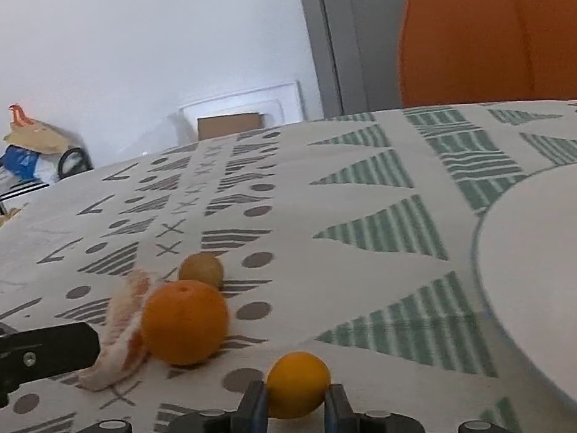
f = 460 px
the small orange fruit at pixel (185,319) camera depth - 20.5 cm
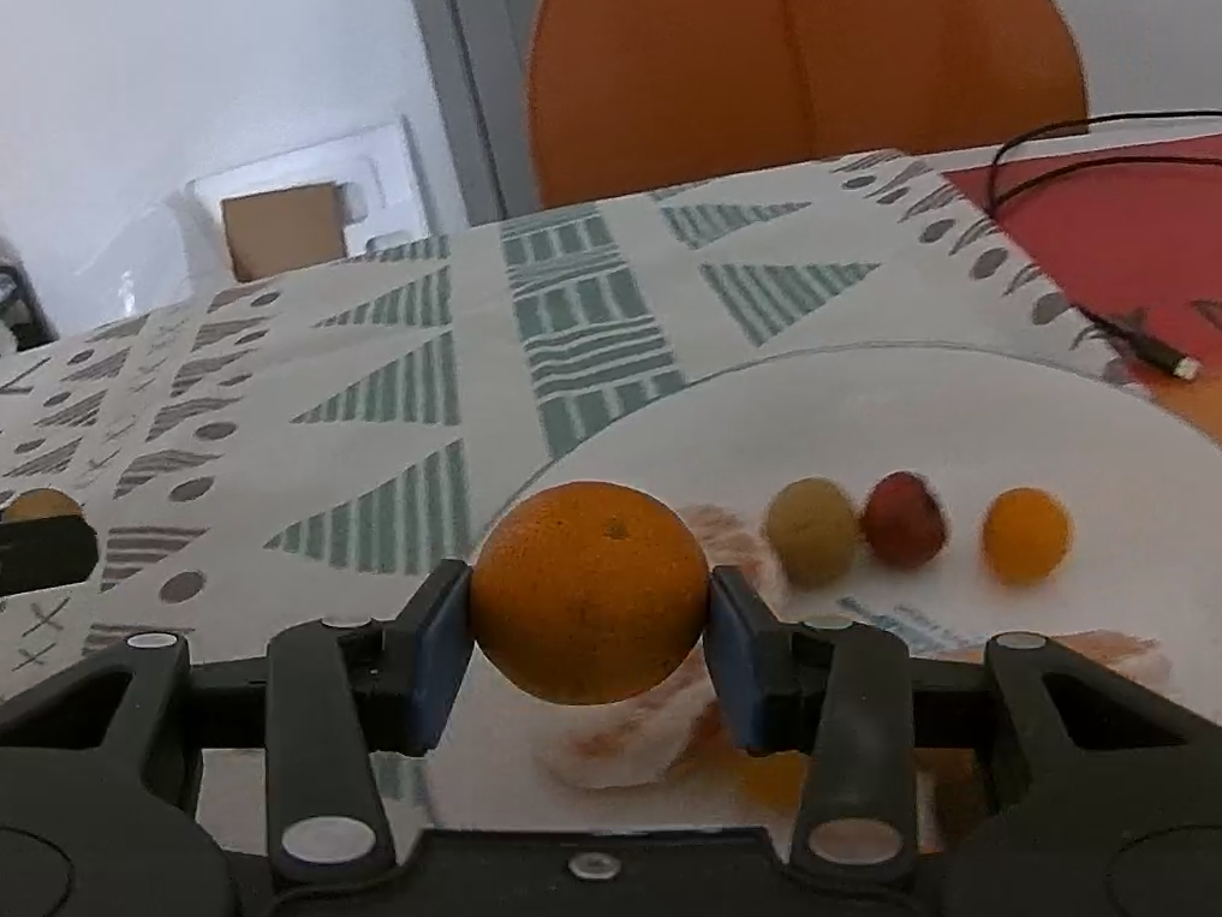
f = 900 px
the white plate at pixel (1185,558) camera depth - 18.5 cm
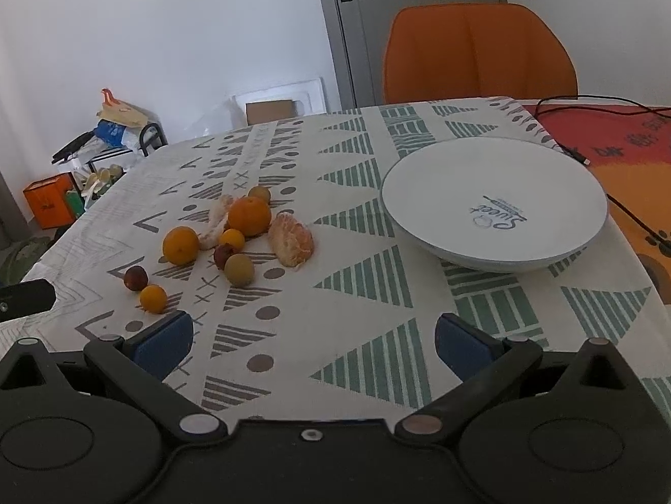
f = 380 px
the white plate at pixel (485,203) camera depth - 34.3 cm
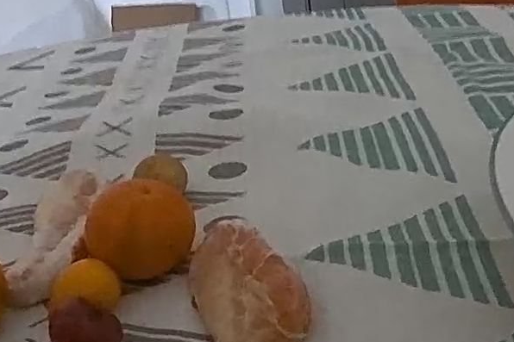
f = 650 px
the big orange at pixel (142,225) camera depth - 24.6 cm
